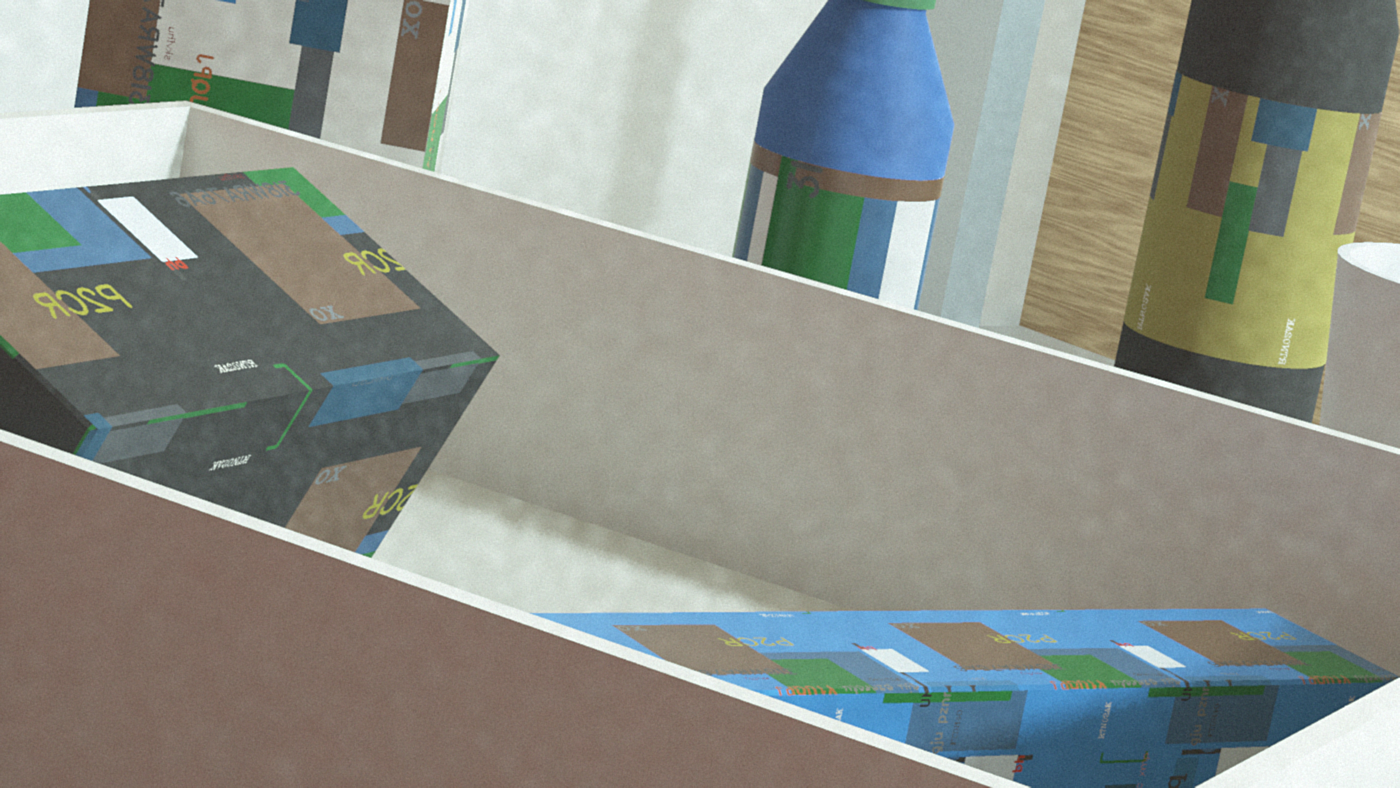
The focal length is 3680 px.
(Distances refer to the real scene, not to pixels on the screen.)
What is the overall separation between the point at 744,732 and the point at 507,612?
45 millimetres

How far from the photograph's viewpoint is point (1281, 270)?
104.5 centimetres

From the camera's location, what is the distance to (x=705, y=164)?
14.458 feet

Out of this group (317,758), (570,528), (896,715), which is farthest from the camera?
(570,528)

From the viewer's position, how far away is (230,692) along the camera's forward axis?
1.917 feet

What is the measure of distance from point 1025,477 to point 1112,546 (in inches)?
1.02

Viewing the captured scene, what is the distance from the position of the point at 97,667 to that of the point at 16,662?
0.055 ft

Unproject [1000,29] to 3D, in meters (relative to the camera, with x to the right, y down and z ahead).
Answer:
(0.290, -0.352, 3.552)

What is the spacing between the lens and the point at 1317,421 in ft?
14.957

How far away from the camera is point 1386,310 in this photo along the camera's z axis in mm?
849

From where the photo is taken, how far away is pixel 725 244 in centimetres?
447.0

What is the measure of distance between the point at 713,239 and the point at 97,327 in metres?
3.796

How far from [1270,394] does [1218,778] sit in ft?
1.712

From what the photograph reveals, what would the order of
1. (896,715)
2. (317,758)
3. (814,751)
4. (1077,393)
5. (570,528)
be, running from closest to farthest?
1. (814,751)
2. (317,758)
3. (896,715)
4. (1077,393)
5. (570,528)

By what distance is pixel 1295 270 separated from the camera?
3.432 ft

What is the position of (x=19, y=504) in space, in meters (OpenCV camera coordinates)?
(-0.111, 0.018, 0.601)

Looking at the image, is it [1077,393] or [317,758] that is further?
[1077,393]

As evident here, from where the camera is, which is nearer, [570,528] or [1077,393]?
[1077,393]

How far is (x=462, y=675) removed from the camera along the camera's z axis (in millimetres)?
562

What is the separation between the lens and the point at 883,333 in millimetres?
851

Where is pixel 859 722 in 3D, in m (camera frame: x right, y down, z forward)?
(0.029, 0.060, 0.668)

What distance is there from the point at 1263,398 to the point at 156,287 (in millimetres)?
452

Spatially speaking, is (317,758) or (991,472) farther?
(991,472)
